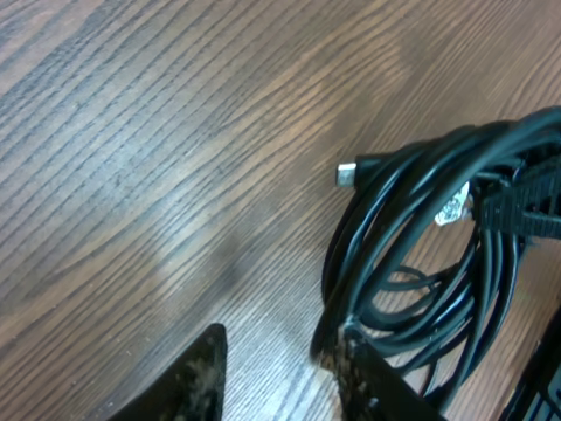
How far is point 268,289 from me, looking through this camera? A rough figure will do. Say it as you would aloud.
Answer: twenty-seven centimetres
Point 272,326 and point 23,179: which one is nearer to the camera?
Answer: point 23,179
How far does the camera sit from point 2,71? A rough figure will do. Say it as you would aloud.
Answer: twenty-two centimetres
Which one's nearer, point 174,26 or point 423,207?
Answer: point 423,207
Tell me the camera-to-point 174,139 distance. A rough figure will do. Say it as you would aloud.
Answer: twenty-five centimetres
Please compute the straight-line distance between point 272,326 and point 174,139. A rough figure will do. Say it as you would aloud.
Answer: fifteen centimetres
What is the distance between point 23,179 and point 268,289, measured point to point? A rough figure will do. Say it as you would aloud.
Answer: sixteen centimetres
